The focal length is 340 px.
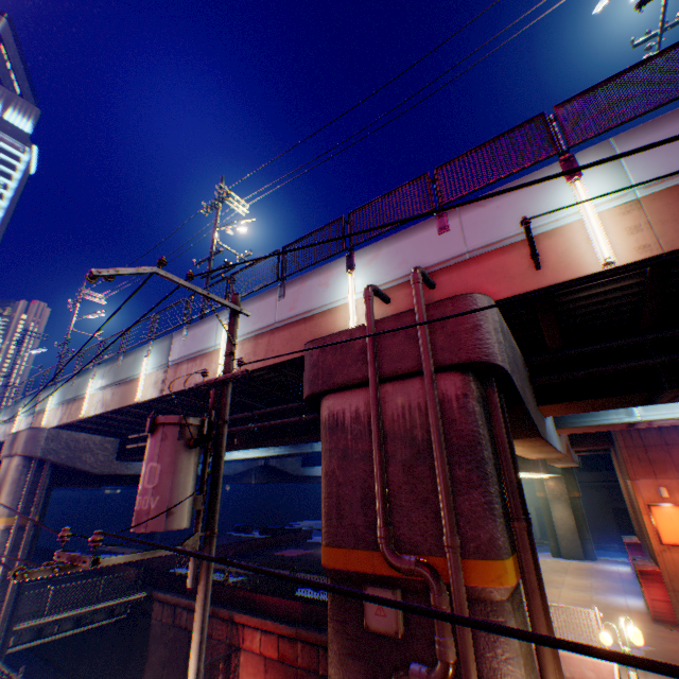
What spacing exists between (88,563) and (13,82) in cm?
10378

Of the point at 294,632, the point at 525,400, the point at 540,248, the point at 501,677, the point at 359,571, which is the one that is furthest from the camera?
the point at 294,632

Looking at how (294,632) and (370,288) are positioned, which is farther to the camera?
(294,632)

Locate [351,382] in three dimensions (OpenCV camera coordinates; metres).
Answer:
(0.25, 0.87, 6.90)

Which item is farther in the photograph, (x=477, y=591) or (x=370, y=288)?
(x=370, y=288)

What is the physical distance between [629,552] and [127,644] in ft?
108

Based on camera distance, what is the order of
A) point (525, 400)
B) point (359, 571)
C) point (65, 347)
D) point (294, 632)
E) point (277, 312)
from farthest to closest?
point (65, 347), point (294, 632), point (277, 312), point (525, 400), point (359, 571)

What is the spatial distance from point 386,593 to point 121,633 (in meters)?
27.6

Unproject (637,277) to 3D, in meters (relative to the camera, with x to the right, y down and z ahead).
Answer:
(5.65, -1.18, 6.44)

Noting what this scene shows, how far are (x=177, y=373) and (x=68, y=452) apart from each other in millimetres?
11369

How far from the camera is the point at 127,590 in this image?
21844 mm

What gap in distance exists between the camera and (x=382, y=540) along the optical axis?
17.7ft

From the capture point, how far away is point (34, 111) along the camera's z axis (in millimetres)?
57594

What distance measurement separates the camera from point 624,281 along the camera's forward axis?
6.54 metres

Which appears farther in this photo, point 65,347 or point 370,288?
point 65,347

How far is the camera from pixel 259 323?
10547 mm

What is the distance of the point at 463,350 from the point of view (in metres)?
5.80

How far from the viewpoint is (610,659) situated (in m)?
1.36

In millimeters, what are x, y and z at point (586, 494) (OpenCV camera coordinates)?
(26451, 16667, 36406)

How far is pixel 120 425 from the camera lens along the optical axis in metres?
18.9

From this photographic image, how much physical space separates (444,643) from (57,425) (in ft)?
69.0

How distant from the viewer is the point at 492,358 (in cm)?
566

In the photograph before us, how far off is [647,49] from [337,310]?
10.7 meters
